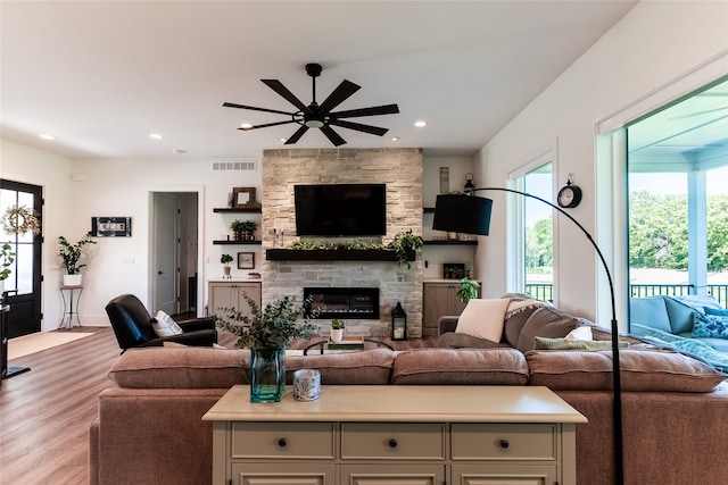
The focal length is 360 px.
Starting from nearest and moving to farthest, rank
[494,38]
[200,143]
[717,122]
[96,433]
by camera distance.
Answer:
[96,433] < [717,122] < [494,38] < [200,143]

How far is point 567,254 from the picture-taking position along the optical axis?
10.4 feet

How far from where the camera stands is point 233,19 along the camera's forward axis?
242 cm

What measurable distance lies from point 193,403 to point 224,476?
1.20 feet

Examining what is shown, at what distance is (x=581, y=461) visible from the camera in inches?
62.0

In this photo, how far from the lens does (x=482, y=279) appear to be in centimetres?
562

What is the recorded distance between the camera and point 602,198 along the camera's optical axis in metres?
2.74

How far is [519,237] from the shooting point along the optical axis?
456 centimetres

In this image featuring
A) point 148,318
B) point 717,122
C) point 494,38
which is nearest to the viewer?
point 717,122

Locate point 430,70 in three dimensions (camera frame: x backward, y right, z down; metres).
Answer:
(-3.14, 0.58, -1.49)

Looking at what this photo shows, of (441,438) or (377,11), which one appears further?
(377,11)

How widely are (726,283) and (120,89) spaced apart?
4.96m

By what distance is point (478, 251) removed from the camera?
19.2ft

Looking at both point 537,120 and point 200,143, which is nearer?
point 537,120

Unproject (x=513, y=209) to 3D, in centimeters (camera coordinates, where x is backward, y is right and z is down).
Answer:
(-468, 193, -43)

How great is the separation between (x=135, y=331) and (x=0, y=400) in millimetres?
1494

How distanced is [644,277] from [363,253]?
11.2ft

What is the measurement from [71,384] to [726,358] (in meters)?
5.24

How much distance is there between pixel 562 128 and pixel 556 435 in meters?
2.75

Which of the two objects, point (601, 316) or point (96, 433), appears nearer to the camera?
point (96, 433)

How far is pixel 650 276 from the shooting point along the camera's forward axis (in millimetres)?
2643

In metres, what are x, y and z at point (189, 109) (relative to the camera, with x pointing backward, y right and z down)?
(-4.02, -1.93, -1.47)

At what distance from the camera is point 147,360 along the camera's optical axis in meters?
1.68
